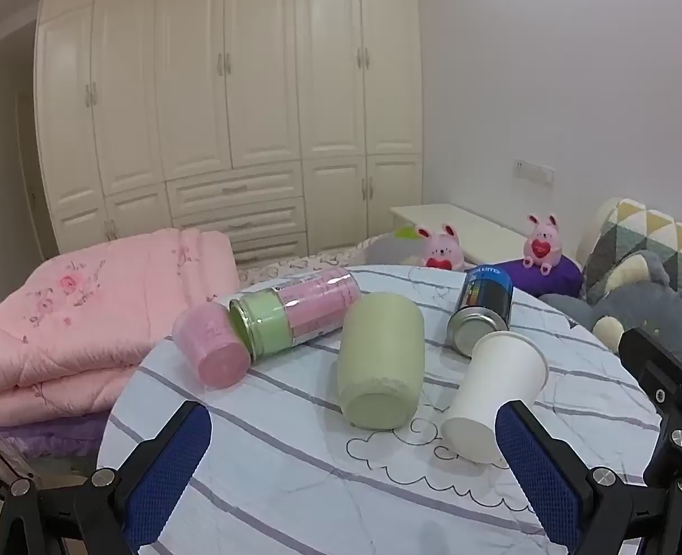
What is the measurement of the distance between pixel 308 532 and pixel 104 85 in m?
2.143

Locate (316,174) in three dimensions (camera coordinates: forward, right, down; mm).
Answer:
(1978, -145, -607)

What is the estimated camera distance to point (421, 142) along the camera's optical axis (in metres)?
2.085

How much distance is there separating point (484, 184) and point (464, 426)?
164.8 centimetres

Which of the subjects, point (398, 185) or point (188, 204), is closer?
point (188, 204)

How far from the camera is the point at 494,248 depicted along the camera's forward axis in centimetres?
128.6

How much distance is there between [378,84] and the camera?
1.856 metres

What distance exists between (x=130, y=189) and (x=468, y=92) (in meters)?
1.900

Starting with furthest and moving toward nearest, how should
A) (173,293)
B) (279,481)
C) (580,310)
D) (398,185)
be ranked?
(398,185), (173,293), (580,310), (279,481)

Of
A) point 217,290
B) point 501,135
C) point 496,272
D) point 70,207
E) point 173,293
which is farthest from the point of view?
point 70,207

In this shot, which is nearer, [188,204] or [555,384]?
[555,384]

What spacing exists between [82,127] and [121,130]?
0.261m

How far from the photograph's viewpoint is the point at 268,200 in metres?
1.946

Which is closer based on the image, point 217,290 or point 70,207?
point 217,290

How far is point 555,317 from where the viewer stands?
1.276ft

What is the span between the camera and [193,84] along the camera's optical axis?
154.6 centimetres

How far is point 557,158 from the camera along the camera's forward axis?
3.696 ft

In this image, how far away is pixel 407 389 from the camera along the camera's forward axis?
0.241m

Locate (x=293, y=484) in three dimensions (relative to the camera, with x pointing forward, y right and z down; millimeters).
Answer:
(214, -36, 147)

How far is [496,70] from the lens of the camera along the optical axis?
1.306 metres

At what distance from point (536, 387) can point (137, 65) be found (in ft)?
6.987

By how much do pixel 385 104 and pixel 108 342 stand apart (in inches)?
75.53

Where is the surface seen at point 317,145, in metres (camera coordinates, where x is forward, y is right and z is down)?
(1.910, -0.137, -0.772)
